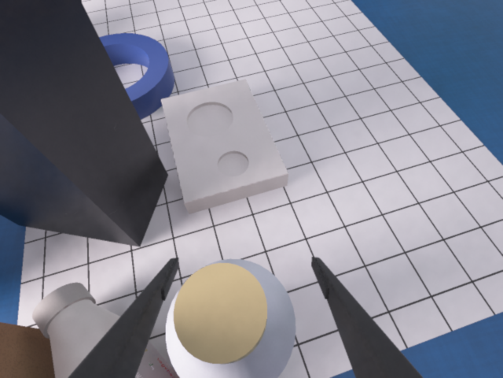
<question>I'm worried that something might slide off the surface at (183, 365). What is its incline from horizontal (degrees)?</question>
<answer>57</answer>
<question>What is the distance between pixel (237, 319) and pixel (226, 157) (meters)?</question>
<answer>0.16</answer>
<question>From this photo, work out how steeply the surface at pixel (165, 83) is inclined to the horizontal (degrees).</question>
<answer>90</answer>
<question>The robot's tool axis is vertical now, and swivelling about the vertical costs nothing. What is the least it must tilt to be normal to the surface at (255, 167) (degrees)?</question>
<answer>0</answer>
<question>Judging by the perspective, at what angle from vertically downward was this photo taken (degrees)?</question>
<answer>31</answer>
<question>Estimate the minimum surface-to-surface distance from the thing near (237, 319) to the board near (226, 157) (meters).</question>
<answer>0.07</answer>
